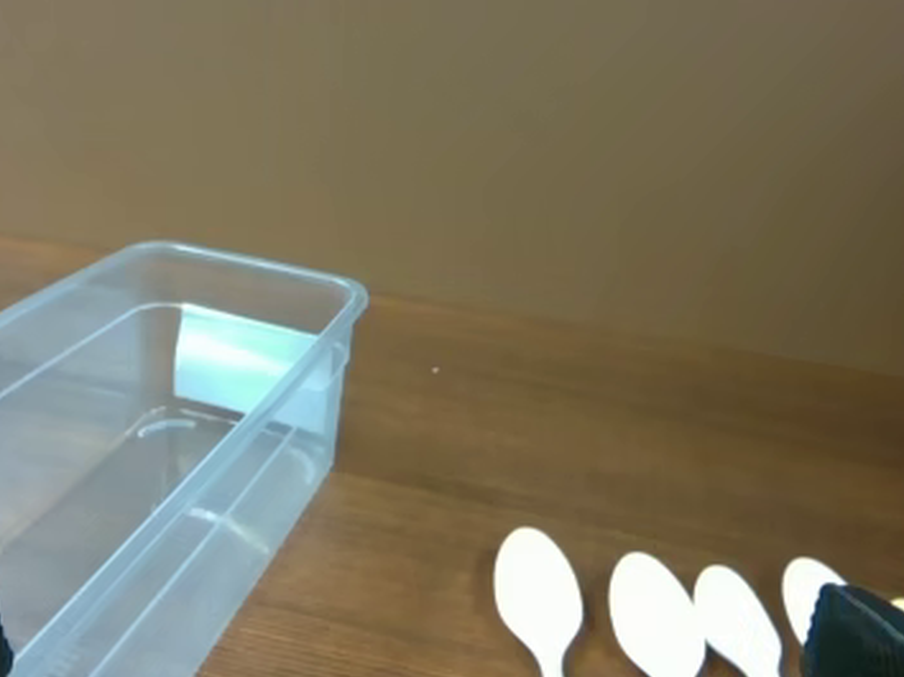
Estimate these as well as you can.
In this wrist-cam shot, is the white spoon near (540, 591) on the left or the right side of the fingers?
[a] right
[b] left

[a]

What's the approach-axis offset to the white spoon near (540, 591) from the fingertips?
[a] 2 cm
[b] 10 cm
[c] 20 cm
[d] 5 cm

[c]

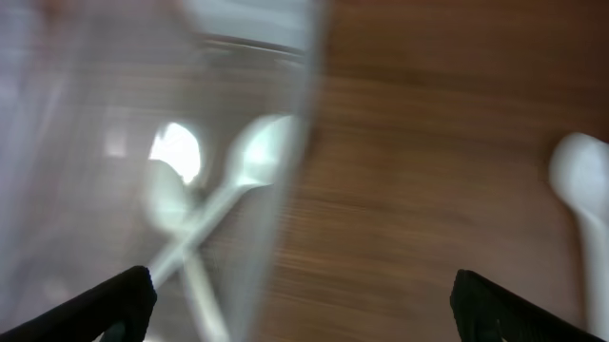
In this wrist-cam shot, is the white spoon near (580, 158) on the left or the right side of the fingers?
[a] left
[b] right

[b]

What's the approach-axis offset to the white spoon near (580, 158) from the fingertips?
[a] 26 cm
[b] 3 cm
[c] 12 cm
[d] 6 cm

[c]

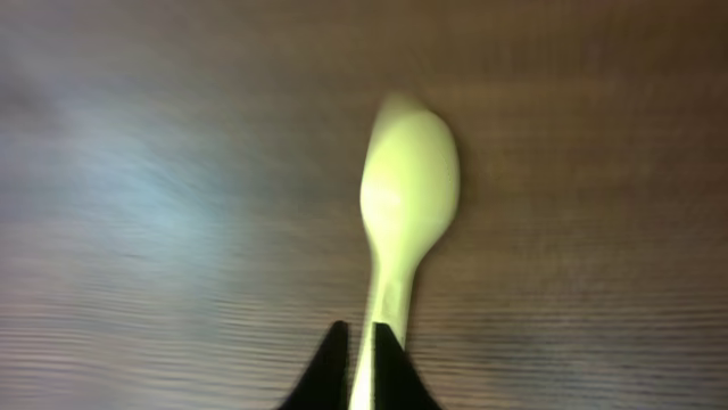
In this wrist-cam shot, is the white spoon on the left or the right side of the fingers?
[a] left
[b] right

[b]

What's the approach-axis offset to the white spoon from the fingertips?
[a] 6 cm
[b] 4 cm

[b]

